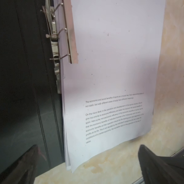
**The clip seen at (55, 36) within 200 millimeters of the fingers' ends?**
yes

